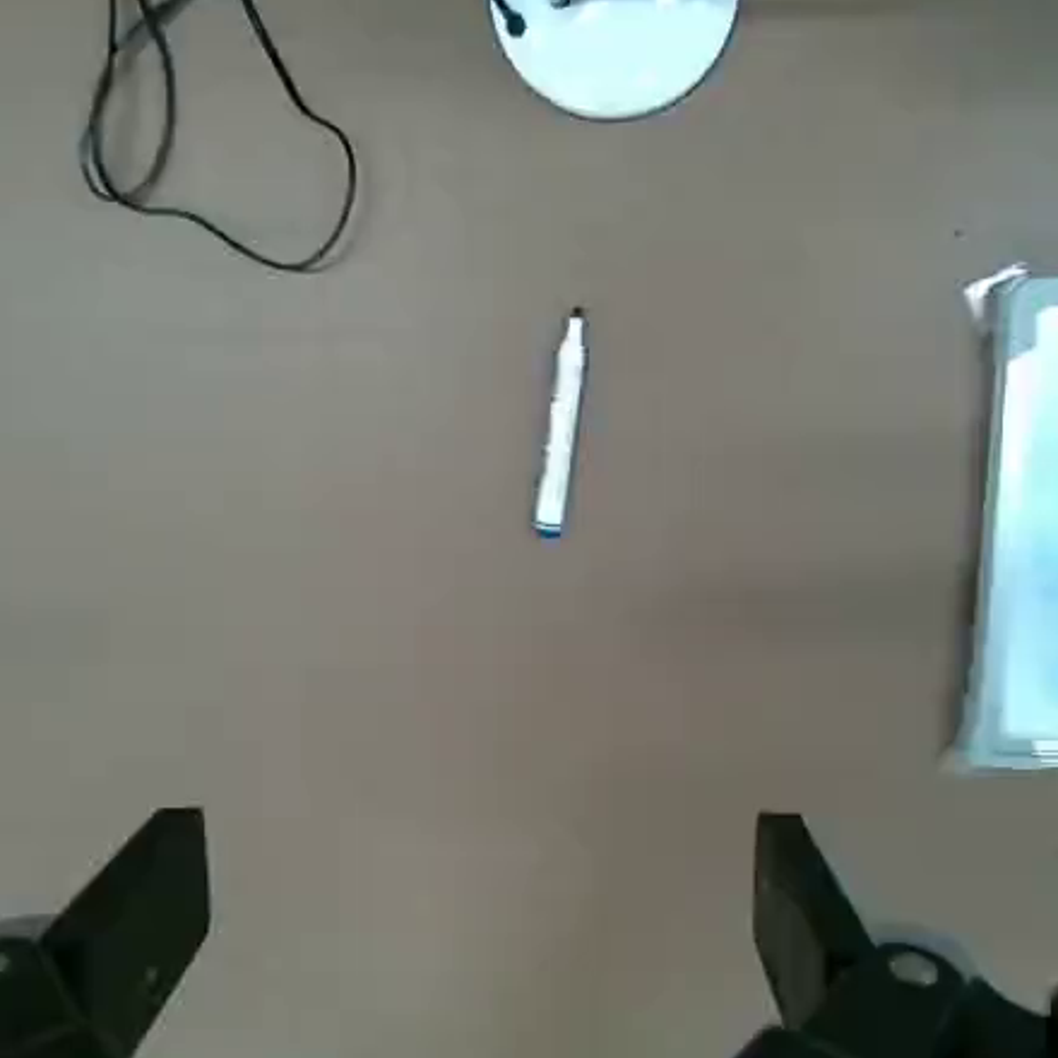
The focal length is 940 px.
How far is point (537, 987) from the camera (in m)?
0.622
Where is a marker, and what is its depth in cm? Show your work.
Location: (556, 426)
Opposite edges: (546, 538), (577, 309)
Size in pixels = sqrt((577 - 546)^2 + (538 - 309)^2) = 231 px
Physical size: about 13.7 cm
Depth = focal length * physical size / size in pixels = 940 * 13.7 / 231 = 55.7 cm
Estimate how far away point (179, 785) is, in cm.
61.0
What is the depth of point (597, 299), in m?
0.551
